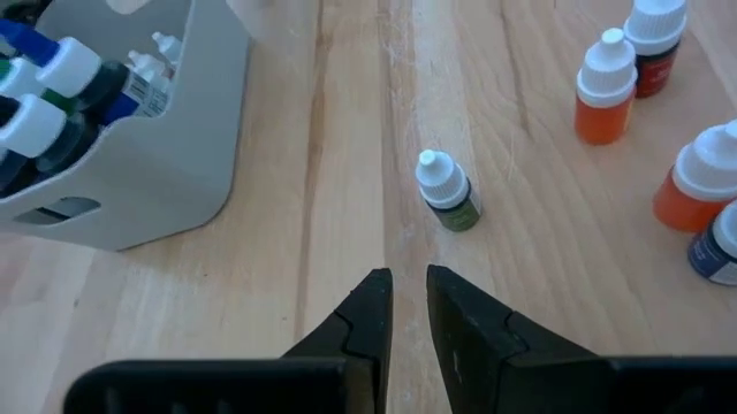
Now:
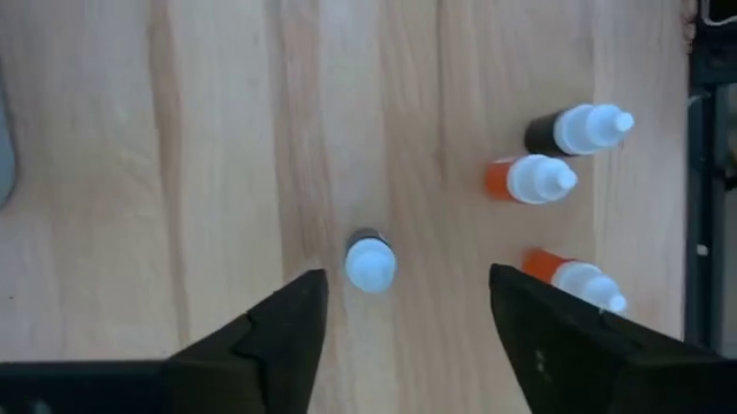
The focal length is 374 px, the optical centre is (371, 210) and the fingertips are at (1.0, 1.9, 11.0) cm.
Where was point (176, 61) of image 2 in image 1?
[325, 112]
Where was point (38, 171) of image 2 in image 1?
[239, 189]
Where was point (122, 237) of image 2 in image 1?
[271, 225]
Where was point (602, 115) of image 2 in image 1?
out of view
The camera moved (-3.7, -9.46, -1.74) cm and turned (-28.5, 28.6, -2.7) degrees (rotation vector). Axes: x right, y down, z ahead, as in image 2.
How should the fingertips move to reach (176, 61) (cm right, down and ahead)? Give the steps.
In image 1: (325, 112)
Lens distortion: small
Without the rotation = (325, 112) rotated by (28.5, -28.6, 2.7) degrees = (44, -229)
Parallax in y = -229 − 61 = -290 px
Pixels from centre = -229 − 210 = -439 px
Depth = (focal length × move down − pixels from centre × move ahead) / parallax = (374 × (-9.46) − (-439) × (-1.74)) / (-290) = (-3538.04 − 763.86) / (-290) = -4301.9 / (-290) = 14.8 cm
Right of the camera = (x − centre x) × depth / focal length = (176 − 371) × 14.8 / 374 = -7.7 cm
Down from the camera = (y − centre y) × depth / focal length = (61 − 210) × 14.8 / 374 = -5.9 cm
From the fingertips = (right, down, depth) − fingertips = (-7.7, -5.9, 14.8) − (1.0, 1.9, 11.0) = (-8.7, -7.8, 3.8) cm
Between the fingers? no
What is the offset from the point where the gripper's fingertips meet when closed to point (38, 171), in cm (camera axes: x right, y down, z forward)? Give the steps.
In image 1: (239, 189)
Lens distortion: small
Without the rotation = (239, 189) rotated by (28.5, -28.6, 2.7) degrees = (-119, -112)
Parallax in y = -112 − 171 = -283 px
Pixels from centre = -112 − 210 = -322 px
Depth = (focal length × move down − pixels from centre × move ahead) / parallax = (374 × (-9.46) − (-322) × (-1.74)) / (-283) = (-3538.04 − 560.28) / (-283) = -4098.32 / (-283) = 14.5 cm
Right of the camera ≈ -13.1 cm
Down from the camera ≈ -1.5 cm
From the fingertips = (right, down, depth) − fingertips = (-13.1, -1.5, 14.5) − (1.0, 1.9, 11.0) = (-14.1, -3.4, 3.5) cm
Between the fingers? no
